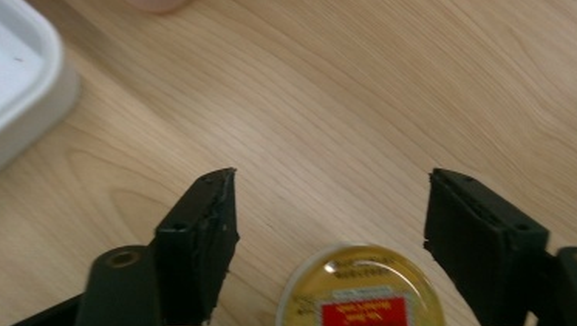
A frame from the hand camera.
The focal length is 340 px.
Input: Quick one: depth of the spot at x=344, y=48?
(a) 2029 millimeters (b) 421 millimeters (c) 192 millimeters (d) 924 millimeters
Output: (c) 192 millimeters
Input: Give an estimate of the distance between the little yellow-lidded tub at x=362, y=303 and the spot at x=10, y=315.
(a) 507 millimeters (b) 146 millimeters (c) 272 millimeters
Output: (b) 146 millimeters
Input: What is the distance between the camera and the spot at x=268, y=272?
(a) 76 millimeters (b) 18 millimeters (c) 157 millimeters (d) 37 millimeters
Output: (c) 157 millimeters
